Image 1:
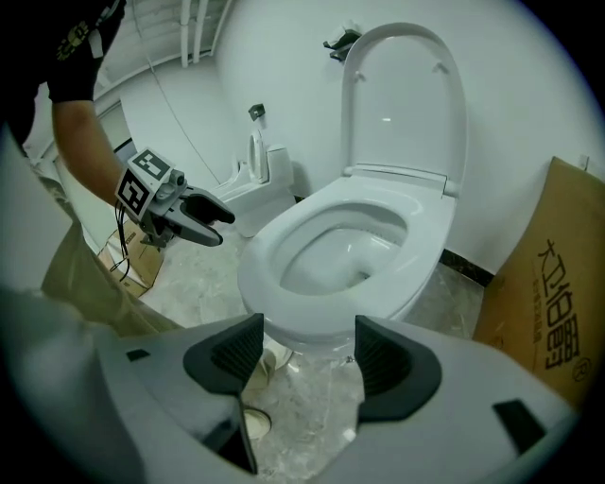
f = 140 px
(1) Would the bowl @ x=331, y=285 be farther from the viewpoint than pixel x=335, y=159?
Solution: nope
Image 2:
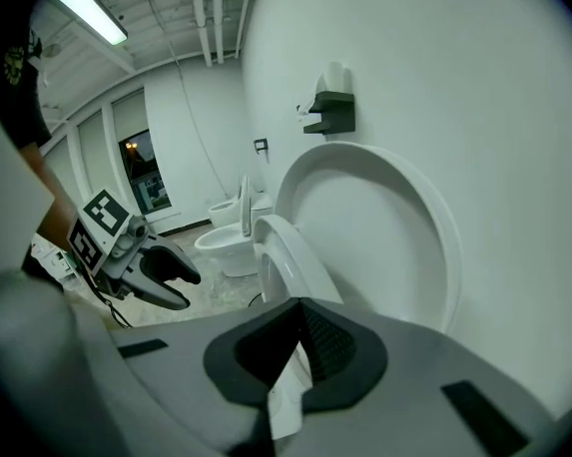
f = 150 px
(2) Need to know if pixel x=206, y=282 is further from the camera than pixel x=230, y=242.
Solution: yep
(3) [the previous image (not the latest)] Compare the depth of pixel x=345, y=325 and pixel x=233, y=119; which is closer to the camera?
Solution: pixel x=345, y=325
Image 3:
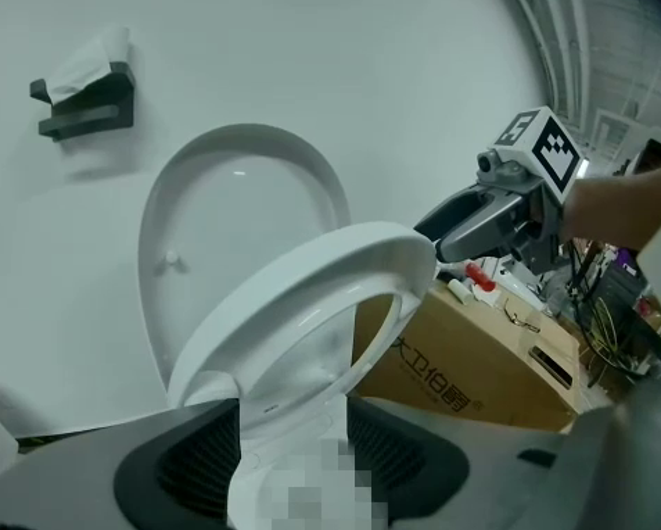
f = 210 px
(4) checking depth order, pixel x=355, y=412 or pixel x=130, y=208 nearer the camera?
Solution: pixel x=355, y=412
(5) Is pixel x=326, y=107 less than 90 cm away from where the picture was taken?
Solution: yep
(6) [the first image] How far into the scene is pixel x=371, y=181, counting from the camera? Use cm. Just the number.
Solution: 41.7
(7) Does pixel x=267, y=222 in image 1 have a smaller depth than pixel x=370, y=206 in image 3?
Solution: nope
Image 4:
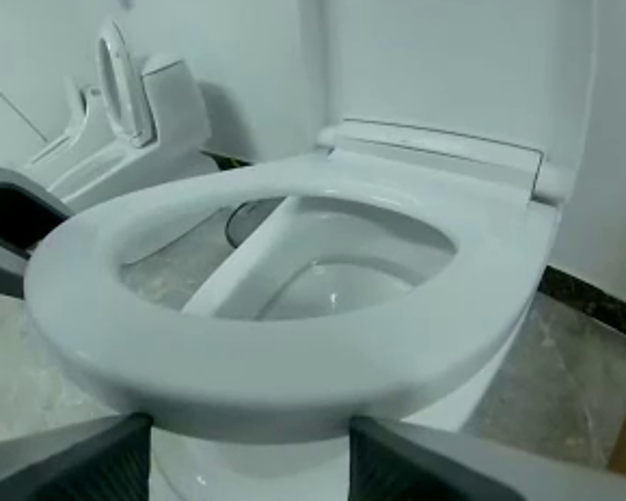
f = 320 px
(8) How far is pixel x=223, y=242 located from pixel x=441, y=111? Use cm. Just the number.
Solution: 94.2
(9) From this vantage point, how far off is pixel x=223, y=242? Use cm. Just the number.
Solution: 121.0
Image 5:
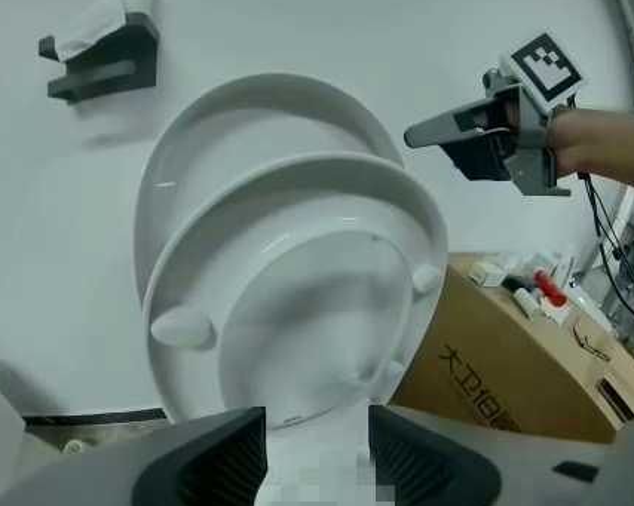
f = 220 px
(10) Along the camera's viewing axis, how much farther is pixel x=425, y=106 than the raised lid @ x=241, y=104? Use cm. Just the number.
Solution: 25.0
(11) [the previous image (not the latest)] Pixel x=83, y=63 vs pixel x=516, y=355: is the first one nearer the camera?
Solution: nope
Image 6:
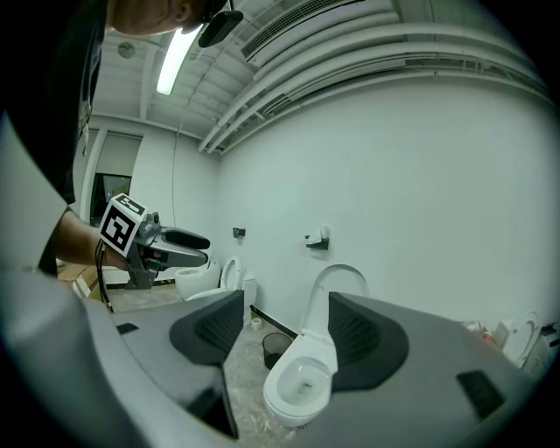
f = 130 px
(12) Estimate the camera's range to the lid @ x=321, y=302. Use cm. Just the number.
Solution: 79.0
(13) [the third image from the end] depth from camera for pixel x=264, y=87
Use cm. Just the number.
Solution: 103.7
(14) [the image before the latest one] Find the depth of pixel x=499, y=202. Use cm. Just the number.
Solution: 70.8
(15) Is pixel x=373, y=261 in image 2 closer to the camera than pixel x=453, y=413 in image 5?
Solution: yep
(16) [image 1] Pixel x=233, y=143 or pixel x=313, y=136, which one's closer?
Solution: pixel x=313, y=136
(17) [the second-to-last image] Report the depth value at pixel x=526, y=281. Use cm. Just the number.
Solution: 60.2
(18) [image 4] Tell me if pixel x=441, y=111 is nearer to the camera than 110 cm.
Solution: yep
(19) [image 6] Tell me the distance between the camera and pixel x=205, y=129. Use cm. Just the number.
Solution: 192.5
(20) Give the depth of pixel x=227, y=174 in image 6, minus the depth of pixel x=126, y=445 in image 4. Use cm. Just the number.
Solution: 217.0
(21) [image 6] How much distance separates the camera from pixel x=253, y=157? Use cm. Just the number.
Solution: 173.4
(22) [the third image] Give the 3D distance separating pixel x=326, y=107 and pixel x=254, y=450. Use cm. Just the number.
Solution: 80.2
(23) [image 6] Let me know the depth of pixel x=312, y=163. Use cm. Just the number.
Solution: 113.1
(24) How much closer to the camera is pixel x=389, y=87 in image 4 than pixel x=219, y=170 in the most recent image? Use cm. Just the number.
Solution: 206.7
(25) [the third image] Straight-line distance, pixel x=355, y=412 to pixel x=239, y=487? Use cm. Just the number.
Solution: 41.6
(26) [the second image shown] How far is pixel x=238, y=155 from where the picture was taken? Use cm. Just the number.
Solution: 228.8
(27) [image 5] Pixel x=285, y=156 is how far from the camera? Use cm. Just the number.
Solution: 26.3
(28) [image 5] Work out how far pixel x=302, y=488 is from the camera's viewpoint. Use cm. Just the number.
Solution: 25.9
